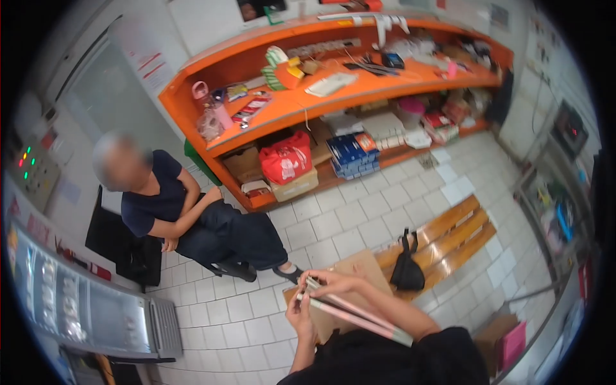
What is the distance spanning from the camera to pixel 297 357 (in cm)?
32.7

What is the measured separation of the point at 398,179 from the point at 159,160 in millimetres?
1509

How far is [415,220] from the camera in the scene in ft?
3.963

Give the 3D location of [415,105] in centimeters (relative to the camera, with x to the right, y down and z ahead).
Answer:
(91.7, -76.7, 131.3)

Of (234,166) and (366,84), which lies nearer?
(366,84)

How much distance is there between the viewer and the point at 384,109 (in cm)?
141.1

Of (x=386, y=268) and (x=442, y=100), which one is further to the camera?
(x=442, y=100)

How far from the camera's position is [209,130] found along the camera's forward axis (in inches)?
32.78

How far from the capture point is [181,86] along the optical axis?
0.766 m

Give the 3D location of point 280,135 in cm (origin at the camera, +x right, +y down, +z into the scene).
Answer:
(-16.0, -42.7, 128.5)

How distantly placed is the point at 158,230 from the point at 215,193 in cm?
32.3

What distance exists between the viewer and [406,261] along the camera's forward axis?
26.97 inches

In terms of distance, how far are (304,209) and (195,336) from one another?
1290mm

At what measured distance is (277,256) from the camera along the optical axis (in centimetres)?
91.8

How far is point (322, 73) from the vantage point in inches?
41.53

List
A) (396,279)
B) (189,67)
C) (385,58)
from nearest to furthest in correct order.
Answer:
(396,279), (189,67), (385,58)

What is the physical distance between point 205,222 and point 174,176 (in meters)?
0.253

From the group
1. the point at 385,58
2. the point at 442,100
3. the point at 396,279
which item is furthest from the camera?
the point at 442,100

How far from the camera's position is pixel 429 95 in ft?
4.148

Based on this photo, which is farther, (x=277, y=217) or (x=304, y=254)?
(x=277, y=217)

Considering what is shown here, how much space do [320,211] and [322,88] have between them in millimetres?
833

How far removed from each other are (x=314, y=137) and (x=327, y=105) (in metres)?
0.521

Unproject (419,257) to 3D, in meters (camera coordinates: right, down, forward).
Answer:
(0.495, 0.251, 0.719)
